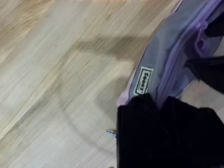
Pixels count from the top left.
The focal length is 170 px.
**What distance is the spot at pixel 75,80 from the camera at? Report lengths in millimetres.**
298 mm

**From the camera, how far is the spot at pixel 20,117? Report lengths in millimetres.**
315 mm

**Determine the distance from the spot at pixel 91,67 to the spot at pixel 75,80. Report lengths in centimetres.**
3.8 cm

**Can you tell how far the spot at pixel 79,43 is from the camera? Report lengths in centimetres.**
29.0 cm

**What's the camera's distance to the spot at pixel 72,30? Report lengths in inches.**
11.4 in

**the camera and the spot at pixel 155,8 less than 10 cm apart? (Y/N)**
N

